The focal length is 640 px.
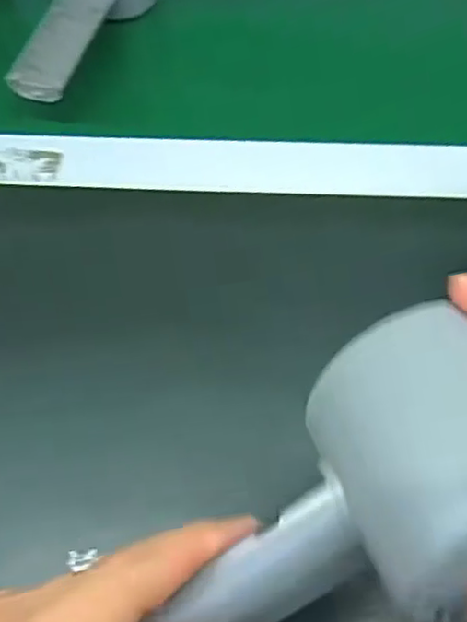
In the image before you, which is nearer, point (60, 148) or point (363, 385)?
point (363, 385)

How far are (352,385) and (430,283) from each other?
268 mm

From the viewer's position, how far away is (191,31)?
851mm

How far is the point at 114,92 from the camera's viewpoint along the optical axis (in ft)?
2.743

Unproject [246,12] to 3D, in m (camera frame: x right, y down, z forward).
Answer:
(0.016, -0.387, 0.854)

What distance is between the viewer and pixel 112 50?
32.38 inches

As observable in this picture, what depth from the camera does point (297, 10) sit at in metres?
0.863

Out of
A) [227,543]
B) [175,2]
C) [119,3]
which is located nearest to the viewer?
[227,543]

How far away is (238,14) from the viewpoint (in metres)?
0.854

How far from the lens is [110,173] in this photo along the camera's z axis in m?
0.372

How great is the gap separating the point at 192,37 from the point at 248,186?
0.565 meters

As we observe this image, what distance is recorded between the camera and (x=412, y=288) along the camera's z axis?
0.400 metres

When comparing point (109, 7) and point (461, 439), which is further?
point (109, 7)

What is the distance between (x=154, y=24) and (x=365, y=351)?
31.20 inches

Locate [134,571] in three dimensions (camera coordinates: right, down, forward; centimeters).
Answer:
(-2.3, 6.0, 14.2)

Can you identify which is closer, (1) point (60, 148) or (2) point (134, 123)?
(1) point (60, 148)

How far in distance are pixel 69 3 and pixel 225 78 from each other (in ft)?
1.669

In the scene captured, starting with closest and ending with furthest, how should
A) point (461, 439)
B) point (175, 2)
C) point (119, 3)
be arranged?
point (461, 439) < point (119, 3) < point (175, 2)

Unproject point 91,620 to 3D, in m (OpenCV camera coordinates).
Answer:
(-0.031, 0.069, 0.137)

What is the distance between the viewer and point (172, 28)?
0.840 metres

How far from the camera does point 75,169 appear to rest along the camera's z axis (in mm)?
371

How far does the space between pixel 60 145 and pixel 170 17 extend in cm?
52.8

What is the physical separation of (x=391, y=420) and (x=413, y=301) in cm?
27.4
